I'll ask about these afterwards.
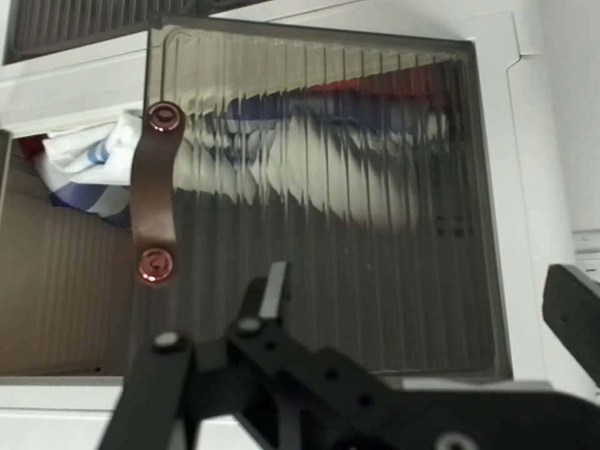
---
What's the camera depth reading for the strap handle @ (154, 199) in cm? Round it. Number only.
23

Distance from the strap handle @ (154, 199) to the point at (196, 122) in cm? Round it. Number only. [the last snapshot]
14

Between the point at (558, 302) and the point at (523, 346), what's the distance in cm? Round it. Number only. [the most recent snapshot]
12

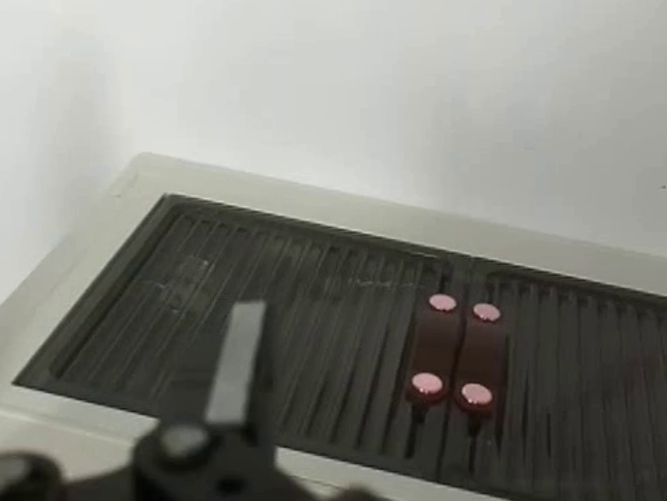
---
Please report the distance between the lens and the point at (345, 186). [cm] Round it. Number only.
65

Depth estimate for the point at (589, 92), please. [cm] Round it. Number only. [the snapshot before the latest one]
54

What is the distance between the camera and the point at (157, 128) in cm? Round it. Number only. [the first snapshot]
25

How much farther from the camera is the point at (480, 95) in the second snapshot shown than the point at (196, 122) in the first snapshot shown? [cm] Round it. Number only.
25

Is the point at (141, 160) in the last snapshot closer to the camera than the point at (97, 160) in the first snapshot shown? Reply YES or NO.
NO

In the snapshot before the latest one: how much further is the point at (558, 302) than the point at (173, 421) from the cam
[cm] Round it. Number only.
6

